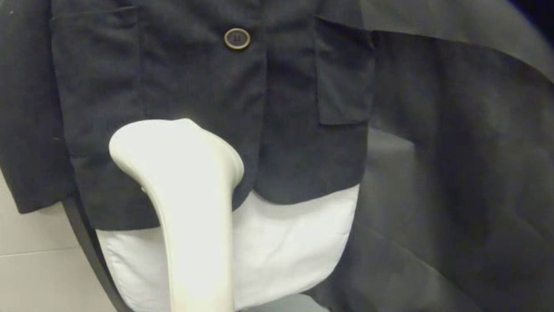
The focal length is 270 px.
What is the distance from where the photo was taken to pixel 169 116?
8.34 inches

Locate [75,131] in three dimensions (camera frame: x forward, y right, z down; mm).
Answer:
(174, -158, -32)

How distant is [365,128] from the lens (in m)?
0.326

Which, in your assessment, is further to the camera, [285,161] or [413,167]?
[413,167]

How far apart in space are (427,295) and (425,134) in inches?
23.63

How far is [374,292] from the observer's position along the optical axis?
2.976 feet

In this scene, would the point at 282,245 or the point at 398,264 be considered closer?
the point at 282,245

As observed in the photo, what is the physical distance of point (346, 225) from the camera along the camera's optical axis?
364mm

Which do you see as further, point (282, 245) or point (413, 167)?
point (413, 167)

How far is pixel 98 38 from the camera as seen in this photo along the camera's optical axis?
16.5 centimetres

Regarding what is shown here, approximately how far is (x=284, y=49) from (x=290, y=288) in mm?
348

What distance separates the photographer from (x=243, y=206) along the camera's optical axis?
10.66 inches

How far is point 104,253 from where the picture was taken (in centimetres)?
21.7

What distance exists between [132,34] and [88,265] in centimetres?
30.8

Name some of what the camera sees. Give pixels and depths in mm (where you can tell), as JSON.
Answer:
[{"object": "white shirt", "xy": [284, 248], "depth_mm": 312}, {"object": "dark button-front jacket", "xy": [184, 55], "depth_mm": 207}, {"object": "cream-white garment steamer", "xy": [192, 240]}]

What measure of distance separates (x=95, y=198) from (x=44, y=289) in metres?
0.232

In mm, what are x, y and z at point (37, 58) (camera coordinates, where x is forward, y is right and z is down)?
(148, -188, -115)

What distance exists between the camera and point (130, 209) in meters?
0.206
